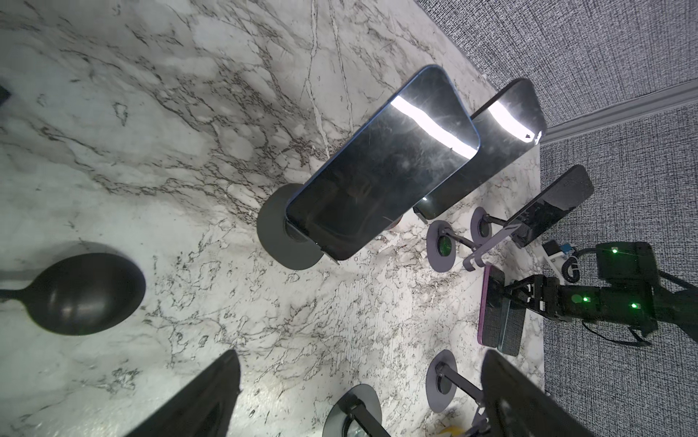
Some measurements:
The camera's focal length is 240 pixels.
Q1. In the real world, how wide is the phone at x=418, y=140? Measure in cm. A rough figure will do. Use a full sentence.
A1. The real width of the phone at x=418, y=140 is roughly 7 cm.

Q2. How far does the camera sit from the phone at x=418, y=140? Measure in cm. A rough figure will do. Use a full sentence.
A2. In camera coordinates, the phone at x=418, y=140 has a depth of 17 cm.

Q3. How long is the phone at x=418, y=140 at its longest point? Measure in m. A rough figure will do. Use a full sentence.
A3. The estimate for the length of the phone at x=418, y=140 is 0.14 m.

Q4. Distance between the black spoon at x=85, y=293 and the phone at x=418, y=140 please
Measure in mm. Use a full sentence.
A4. The phone at x=418, y=140 lies at a distance from the black spoon at x=85, y=293 of about 230 mm.

